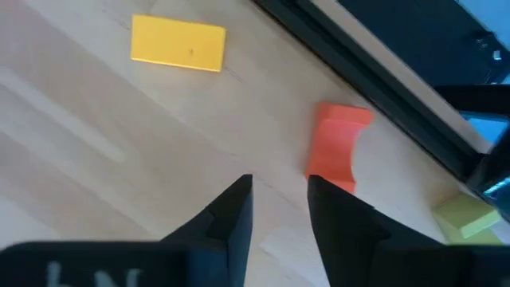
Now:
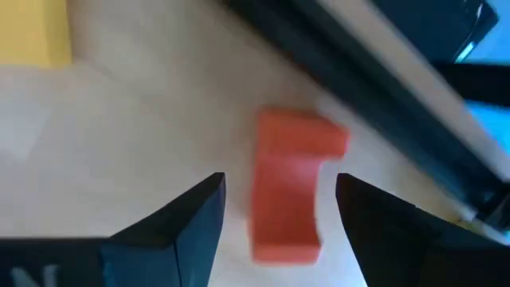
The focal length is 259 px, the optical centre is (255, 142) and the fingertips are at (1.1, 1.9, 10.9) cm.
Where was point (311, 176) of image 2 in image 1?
[349, 137]
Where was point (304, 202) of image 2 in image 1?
[344, 154]
